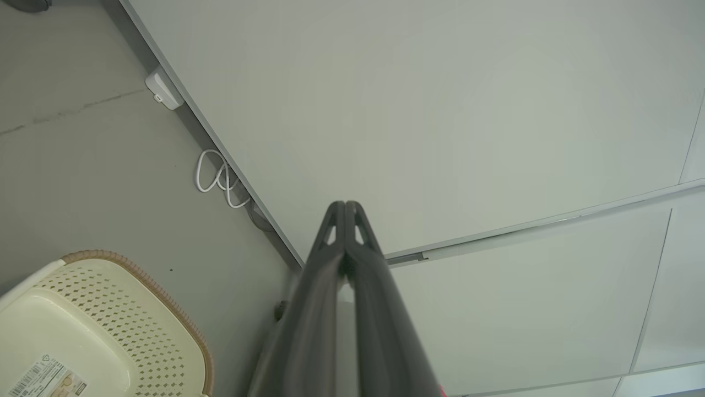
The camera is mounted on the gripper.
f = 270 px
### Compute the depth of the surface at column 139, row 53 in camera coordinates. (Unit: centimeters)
about 64.0 centimeters

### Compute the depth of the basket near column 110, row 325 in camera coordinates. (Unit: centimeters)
about 40.1 centimeters

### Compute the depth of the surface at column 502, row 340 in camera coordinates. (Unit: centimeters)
about 113.7 centimeters

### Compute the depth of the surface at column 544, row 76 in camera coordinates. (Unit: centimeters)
about 58.9 centimeters

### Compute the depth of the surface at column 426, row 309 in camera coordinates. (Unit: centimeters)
about 106.5 centimeters

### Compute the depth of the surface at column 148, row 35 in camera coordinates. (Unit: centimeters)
about 59.0 centimeters

